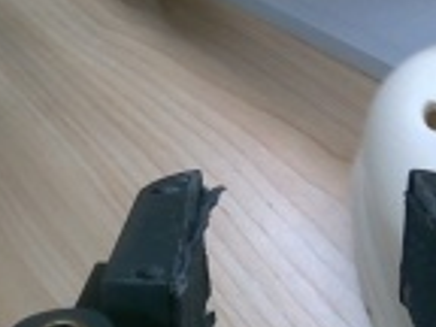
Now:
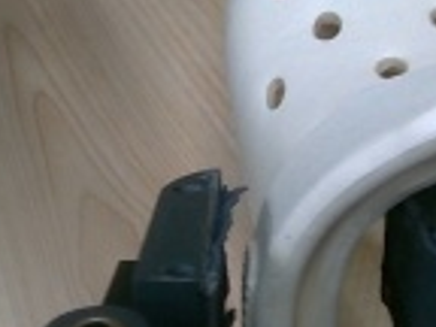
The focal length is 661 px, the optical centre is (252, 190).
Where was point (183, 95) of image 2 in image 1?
[5, 91]
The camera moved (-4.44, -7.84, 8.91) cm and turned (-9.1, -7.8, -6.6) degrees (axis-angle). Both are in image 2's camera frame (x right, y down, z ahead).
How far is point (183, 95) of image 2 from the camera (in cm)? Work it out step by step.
Match in image 1: (5, 91)
Lens distortion: small
Without the rotation = (5, 91) rotated by (9.1, 7.8, 6.6) degrees = (114, -37)
Shift in y = -37 − 95 = -132 px
Pixels from centre = -37 − 190 = -227 px
Depth = (focal length × move down − pixels from centre × move ahead) ÷ shift = (661 × (-7.84) − (-227) × 8.91) ÷ (-132) = (-5182.24 − (-2022.57)) ÷ (-132) = -3159.67 ÷ (-132) = 23.9 cm
